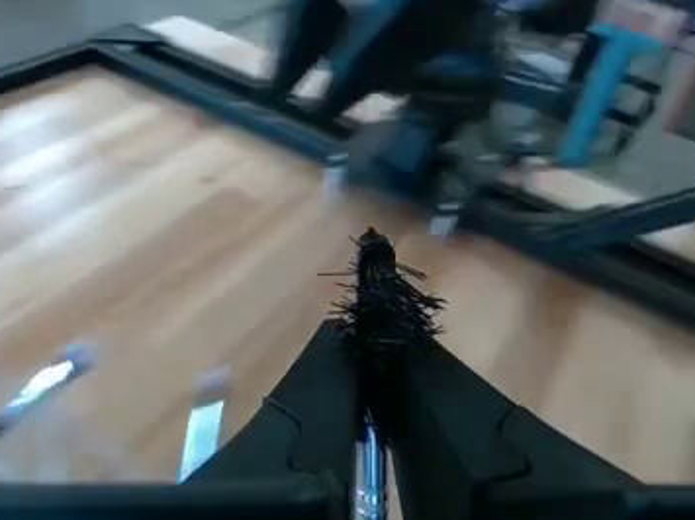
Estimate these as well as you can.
Which of the two, the makeup brush seen at column 372, row 331 or the spot at column 265, row 319, is further from the camera? Answer: The farther one is the spot at column 265, row 319.
closer one? the spot at column 416, row 460 / the spot at column 20, row 231 Answer: I'd say the spot at column 416, row 460.
How far away does the spot at column 335, row 298 sit from the point where this was shot? No need to be exact. Answer: It's 426 mm away.
Can you see whether the spot at column 449, row 388 or the spot at column 684, row 476 is farther from the camera? Answer: The spot at column 684, row 476 is farther.
how far away is the spot at column 392, row 143 from the camera in this shot
No need to be exact. Answer: Around 497 mm.
